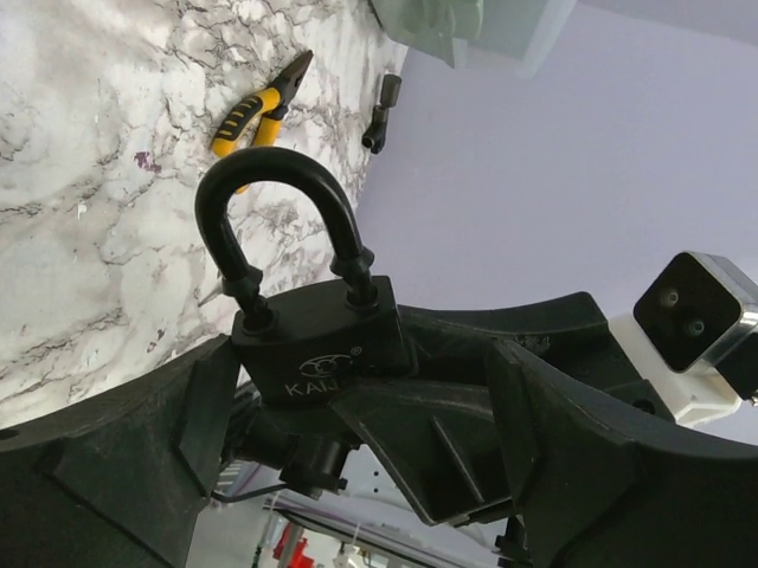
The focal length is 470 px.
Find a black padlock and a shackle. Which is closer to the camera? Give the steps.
Black padlock: at (312, 340), depth: about 13.6 cm
Shackle: at (245, 166), depth: about 10.3 cm
Compare the depths: 10.3 < 13.6
Answer: shackle
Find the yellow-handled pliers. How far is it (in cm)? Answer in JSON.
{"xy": [269, 103], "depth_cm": 35.5}
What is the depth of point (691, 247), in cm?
78.8
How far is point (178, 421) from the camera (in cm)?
10.4
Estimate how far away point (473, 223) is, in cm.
83.7
